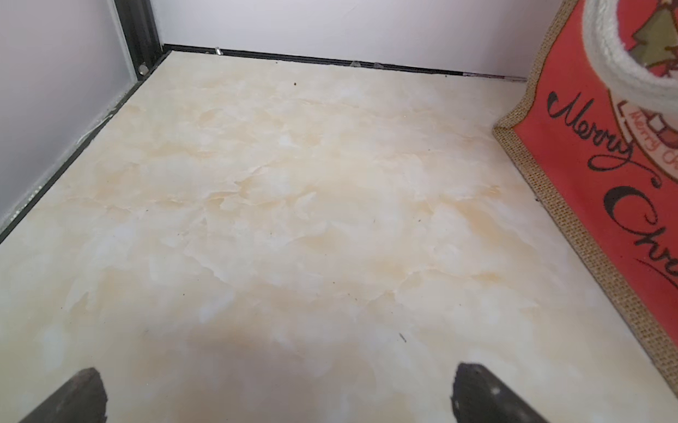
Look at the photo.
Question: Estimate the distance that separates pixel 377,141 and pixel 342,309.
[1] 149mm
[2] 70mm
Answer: [1] 149mm

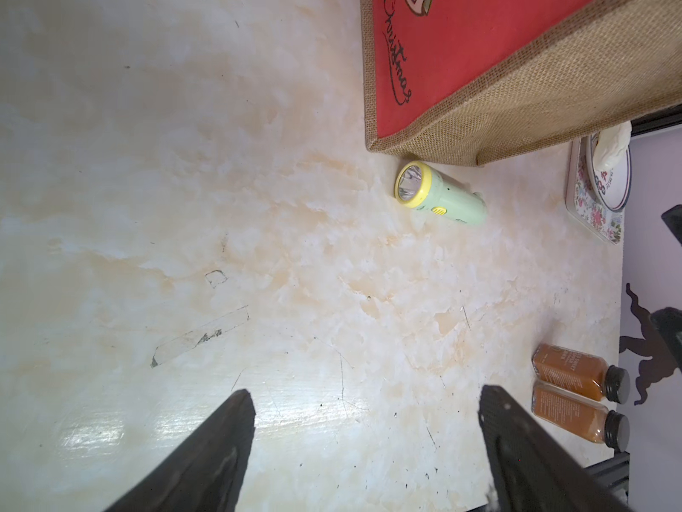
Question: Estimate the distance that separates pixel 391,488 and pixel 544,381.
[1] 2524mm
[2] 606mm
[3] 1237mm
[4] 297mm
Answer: [4] 297mm

